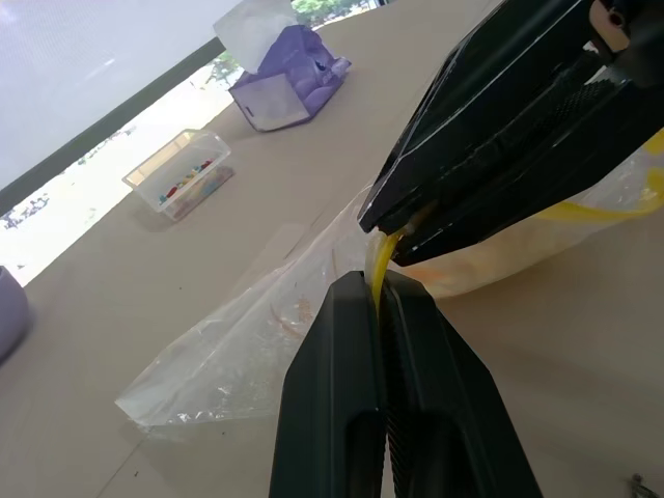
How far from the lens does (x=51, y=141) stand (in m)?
0.623

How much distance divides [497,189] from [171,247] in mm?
350

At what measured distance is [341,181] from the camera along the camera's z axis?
0.313 meters

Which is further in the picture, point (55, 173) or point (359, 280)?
point (55, 173)

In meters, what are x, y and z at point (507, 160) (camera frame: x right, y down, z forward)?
(0.033, -0.018, 0.075)

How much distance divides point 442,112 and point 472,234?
0.026 metres

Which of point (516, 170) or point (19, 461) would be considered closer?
point (516, 170)

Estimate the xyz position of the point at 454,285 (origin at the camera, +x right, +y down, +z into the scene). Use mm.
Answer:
(55, 14, 180)

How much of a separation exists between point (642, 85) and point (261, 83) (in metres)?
0.400

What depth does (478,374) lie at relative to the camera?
65mm

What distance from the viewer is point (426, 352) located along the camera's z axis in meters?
0.066

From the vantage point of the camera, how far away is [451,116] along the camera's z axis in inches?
2.74

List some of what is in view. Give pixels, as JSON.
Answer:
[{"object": "round orange bun", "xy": [518, 243]}]

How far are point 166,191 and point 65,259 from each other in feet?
0.586

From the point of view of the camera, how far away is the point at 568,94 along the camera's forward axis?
7.2 centimetres

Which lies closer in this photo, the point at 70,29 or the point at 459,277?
the point at 459,277

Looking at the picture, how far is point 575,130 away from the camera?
0.074m

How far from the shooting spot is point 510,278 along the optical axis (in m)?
0.174
